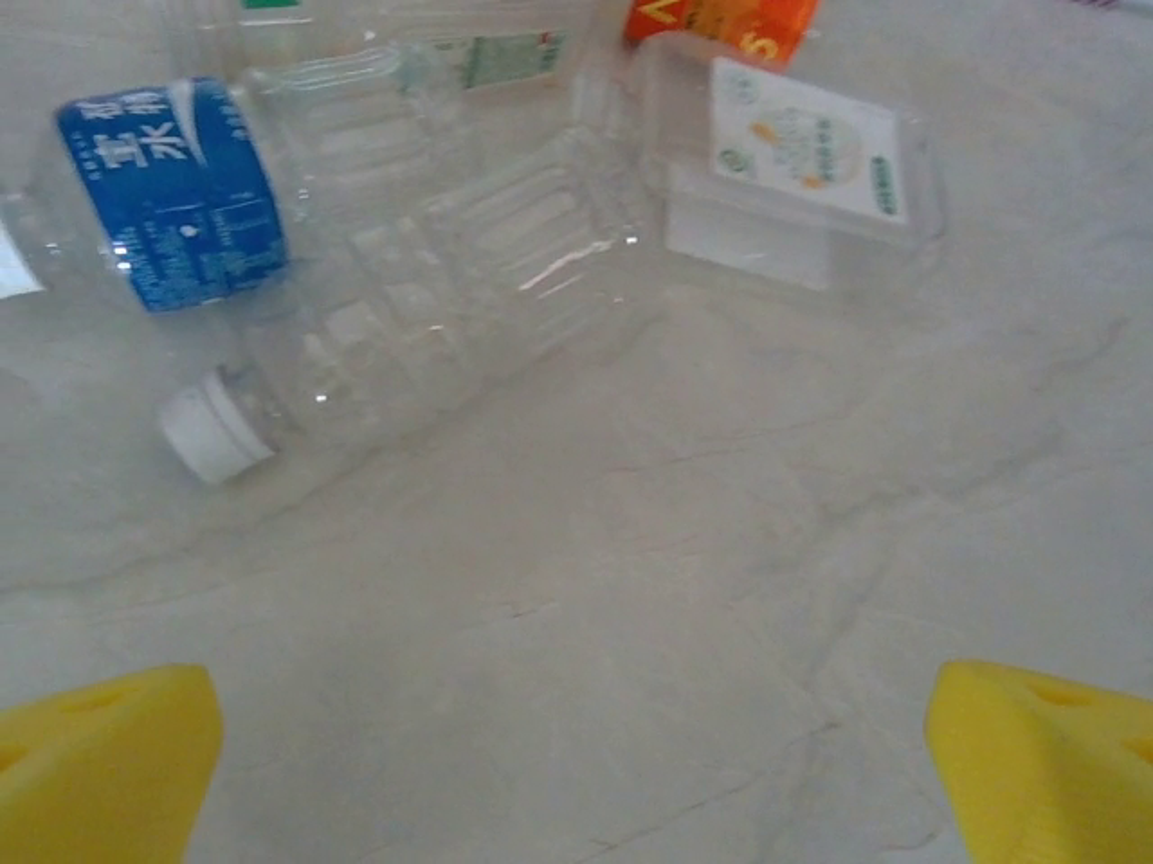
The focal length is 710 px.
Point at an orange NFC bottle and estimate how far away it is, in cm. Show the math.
Pixel: (766, 27)
Edges: (626, 31), (806, 31)
Size in the image = 806 − 626 = 180 px
Actual size ≈ 8.1 cm
Distance from the camera = focal length × actual size ÷ size in the image = 710 × 8.1 ÷ 180 = 31.9 cm
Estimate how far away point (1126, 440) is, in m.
0.359
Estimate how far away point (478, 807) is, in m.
0.222
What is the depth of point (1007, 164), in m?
0.403
